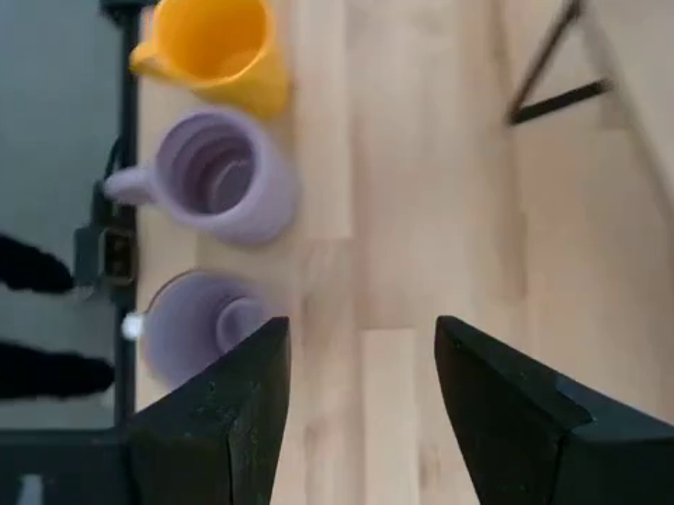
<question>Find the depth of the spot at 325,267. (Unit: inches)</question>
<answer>15.3 inches</answer>
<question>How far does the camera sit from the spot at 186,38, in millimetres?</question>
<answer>345 millimetres</answer>
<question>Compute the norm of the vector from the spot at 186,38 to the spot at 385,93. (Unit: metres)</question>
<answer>0.169 metres</answer>
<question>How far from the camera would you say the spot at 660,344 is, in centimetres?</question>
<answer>36.1 centimetres</answer>
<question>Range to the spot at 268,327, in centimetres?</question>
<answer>9.6 centimetres</answer>
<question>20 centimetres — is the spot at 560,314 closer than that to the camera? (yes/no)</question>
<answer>No</answer>
